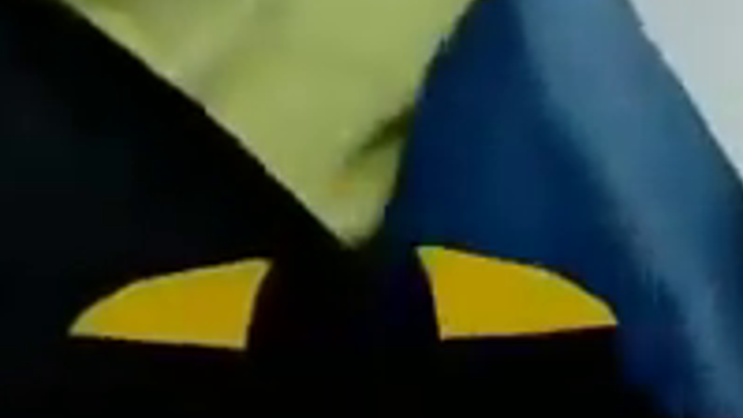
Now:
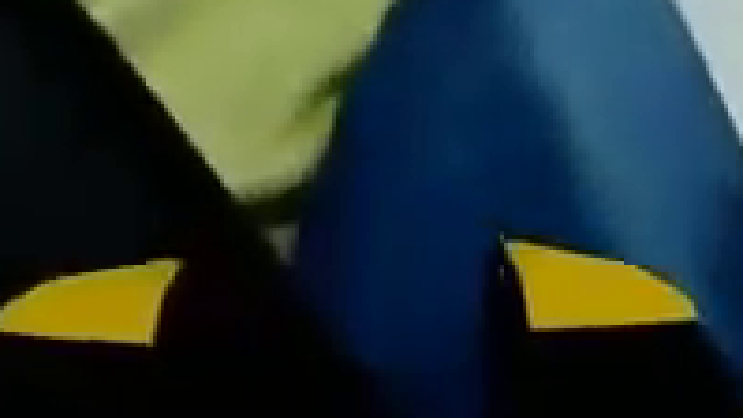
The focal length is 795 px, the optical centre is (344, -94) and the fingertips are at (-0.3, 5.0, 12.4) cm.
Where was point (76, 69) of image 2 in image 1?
[138, 126]
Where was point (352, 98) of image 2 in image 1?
[409, 154]
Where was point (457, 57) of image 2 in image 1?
[499, 112]
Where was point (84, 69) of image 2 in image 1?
[151, 126]
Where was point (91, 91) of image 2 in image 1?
[158, 149]
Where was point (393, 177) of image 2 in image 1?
[464, 222]
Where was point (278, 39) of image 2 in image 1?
[323, 102]
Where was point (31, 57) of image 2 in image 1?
[70, 114]
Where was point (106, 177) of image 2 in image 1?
[189, 242]
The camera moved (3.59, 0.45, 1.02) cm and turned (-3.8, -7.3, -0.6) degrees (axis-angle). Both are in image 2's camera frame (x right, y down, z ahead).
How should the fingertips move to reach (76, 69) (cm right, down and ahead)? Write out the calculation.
Match in image 1: (138, 126)
Lens distortion: noticeable, but triangulation still works here
With the camera's turn undone = (138, 126) rotated by (3.8, 7.3, 0.6) degrees = (244, 64)
Disparity in x = 244 - 76 = 168 px
Pixels from centre = 244 - 344 = -100 px
Depth = (focal length × move right - pixels from centre × move ahead) / disparity = (795 × 3.59 - (-100) × 1.02) / 168 = (2854.05 - (-102)) / 168 = 2956.05 / 168 = 17.6 cm
Right of the camera ≈ -6.3 cm
Down from the camera ≈ 3.8 cm
From the fingertips = (right, down, depth) - fingertips = (-6.3, 3.8, 17.6) - (-0.3, 5.0, 12.4) = (-6.0, -1.2, 5.2) cm
Would the fingertips close on that exact spot? no
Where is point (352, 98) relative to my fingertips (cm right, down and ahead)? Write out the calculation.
Match in image 1: (409, 154)
Lens distortion: small
With the camera's turn undone = (409, 154) rotated by (3.8, 7.3, 0.6) degrees = (508, 102)
Disparity in x = 508 - 352 = 156 px
Pixels from centre = 508 - 344 = 164 px
Depth = (focal length × move right - pixels from centre × move ahead) / disparity = (795 × 3.59 - 164 × 1.02) / 156 = (2854.05 - 167.28) / 156 = 2686.77 / 156 = 17.2 cm
Right of the camera = (x - centre x) × depth / focal length = (352 - 344) × 17.2 / 795 = 0.2 cm
Down from the camera = (y - centre y) × depth / focal length = (98 - (-94)) × 17.2 / 795 = 4.2 cm
From the fingertips = (right, down, depth) - fingertips = (0.2, 4.2, 17.2) - (-0.3, 5.0, 12.4) = (0.5, -0.8, 4.8) cm
Would the fingertips close on that exact spot? no
